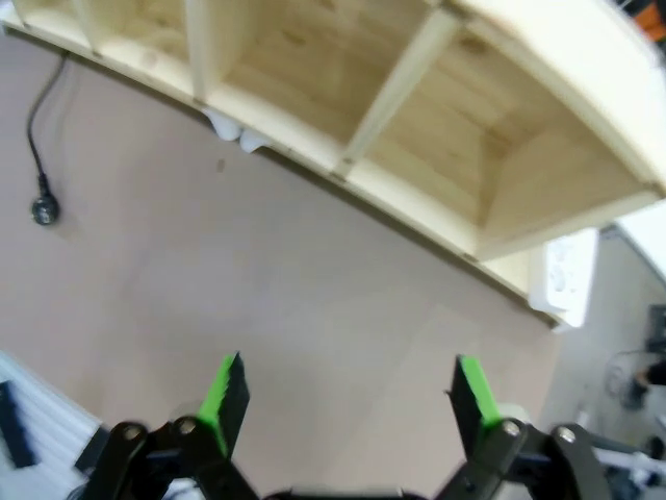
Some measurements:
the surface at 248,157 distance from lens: 18.5in
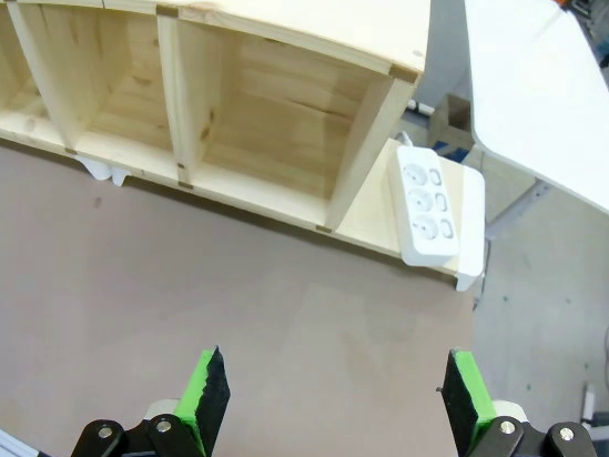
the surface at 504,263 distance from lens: 68.4in
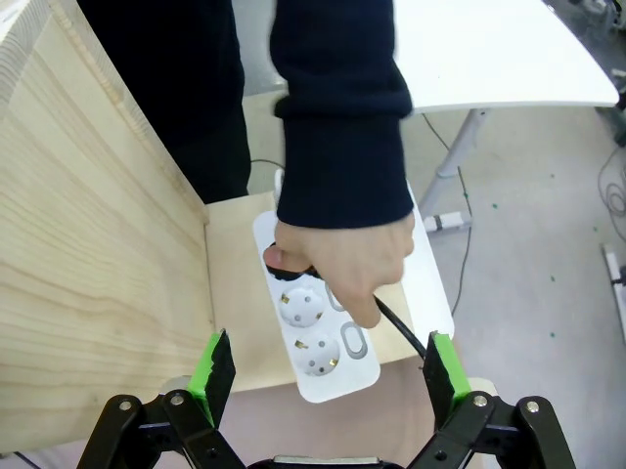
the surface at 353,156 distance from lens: 7.3in
